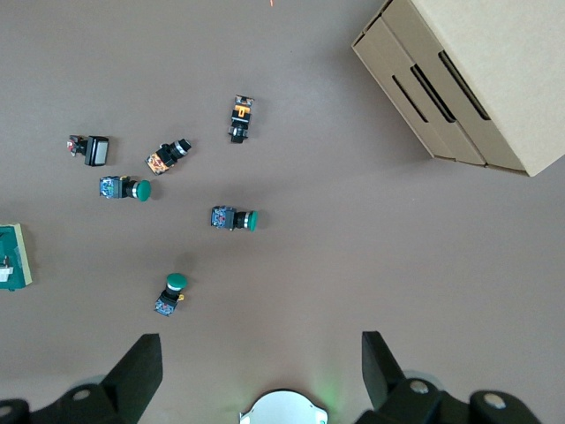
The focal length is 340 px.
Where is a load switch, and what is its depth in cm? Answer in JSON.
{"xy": [12, 256], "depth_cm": 61.9}
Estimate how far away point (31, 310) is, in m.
0.676
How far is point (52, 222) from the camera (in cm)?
63.2
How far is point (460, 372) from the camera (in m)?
0.717
